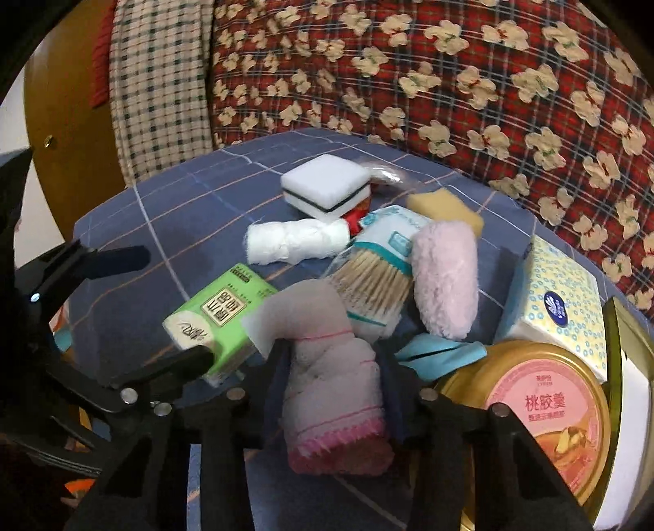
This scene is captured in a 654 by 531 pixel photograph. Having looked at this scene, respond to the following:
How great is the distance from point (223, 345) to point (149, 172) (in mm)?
991

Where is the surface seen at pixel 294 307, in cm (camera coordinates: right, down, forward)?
(-1.6, 1.2, 11.2)

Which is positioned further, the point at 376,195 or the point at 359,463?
the point at 376,195

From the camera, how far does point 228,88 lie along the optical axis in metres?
0.608

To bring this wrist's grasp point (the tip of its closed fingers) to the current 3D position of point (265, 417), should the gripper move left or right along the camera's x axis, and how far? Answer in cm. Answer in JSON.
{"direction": "left", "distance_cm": 2.1}

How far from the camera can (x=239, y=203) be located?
260 millimetres

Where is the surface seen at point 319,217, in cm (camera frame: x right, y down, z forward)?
(-0.8, -4.8, 18.5)

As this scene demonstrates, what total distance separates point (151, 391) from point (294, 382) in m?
0.062

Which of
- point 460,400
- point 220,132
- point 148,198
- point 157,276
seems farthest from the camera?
point 220,132

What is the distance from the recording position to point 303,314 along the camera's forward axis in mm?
110

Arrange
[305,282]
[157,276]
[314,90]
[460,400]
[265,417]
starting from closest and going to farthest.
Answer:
1. [265,417]
2. [460,400]
3. [305,282]
4. [157,276]
5. [314,90]

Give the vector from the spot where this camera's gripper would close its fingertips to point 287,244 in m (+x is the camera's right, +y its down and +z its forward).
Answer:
(-0.032, -0.063, 0.051)

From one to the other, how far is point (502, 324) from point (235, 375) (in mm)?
184

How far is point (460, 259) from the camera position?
12.8 centimetres

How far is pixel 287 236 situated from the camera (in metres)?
0.180

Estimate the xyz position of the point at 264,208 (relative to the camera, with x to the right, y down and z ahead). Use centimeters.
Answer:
(-7.0, -7.8, 25.3)

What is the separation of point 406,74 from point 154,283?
48.2 cm

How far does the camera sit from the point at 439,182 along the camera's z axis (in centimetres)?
33.8

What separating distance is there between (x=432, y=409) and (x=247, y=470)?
9.8cm

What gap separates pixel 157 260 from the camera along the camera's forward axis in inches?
7.61

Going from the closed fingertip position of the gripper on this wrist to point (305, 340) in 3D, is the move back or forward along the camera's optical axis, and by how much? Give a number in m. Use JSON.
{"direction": "back", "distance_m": 0.021}

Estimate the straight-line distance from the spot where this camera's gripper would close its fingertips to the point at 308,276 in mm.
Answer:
74

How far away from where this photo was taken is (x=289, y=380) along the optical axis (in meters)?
0.099

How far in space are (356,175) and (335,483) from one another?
204mm

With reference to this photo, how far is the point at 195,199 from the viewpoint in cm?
26.8

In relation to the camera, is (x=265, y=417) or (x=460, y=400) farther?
(x=460, y=400)
